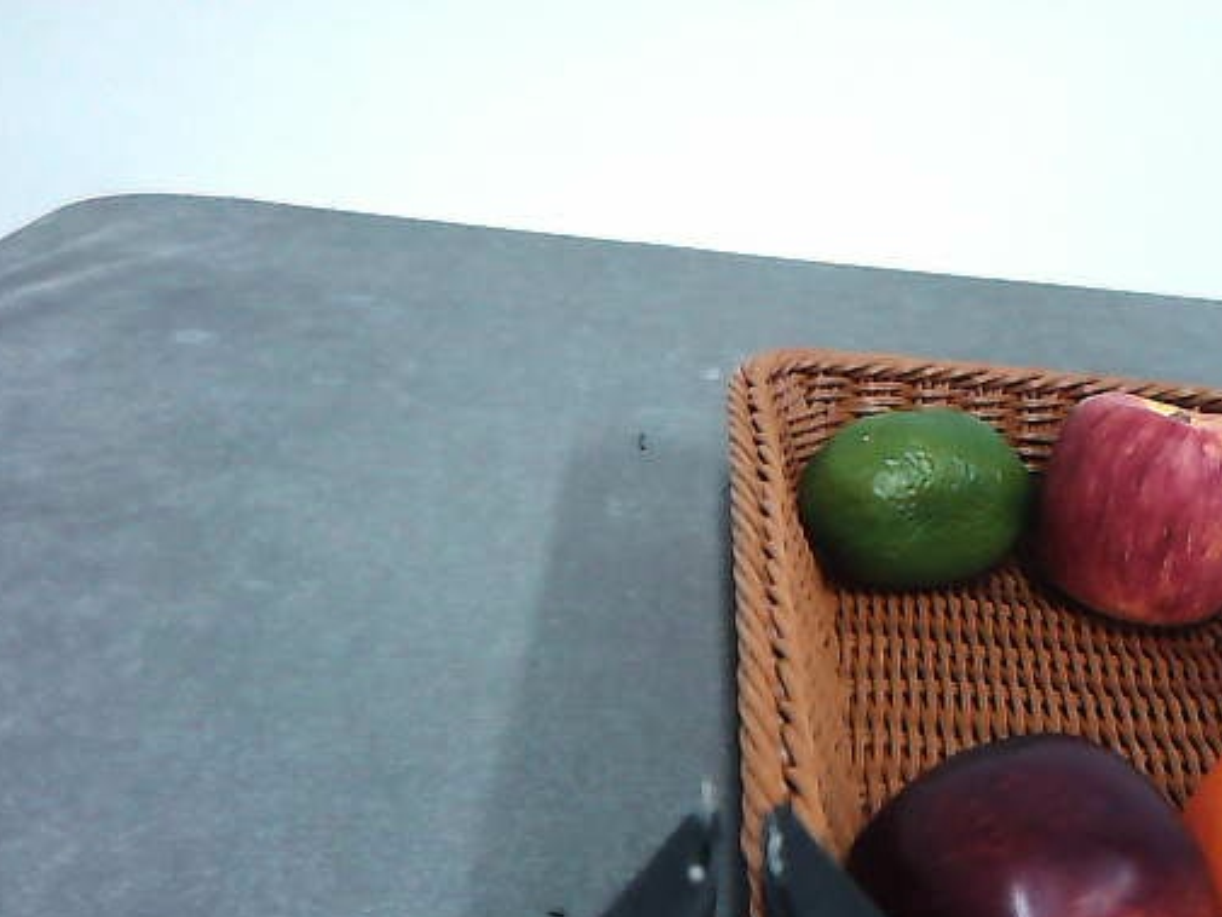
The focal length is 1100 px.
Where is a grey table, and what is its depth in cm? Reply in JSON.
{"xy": [286, 608], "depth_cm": 34.4}
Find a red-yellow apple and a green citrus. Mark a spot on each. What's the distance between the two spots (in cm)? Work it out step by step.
Red-yellow apple: at (1155, 509), depth: about 32.9 cm
Green citrus: at (918, 497), depth: about 33.7 cm
Gap in the image plane: about 6.9 cm
Depth gap = 33.7 - 32.9 = 0.8 cm
Distance = sqrt(gap in the image plane^2 + depth gap^2) = sqrt(6.9^2 + 0.8^2) = 6.9 cm
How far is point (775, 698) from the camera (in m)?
0.234
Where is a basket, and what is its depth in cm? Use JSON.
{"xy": [780, 608], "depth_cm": 25.8}
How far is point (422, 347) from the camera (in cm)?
52.9
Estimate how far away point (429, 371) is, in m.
0.507
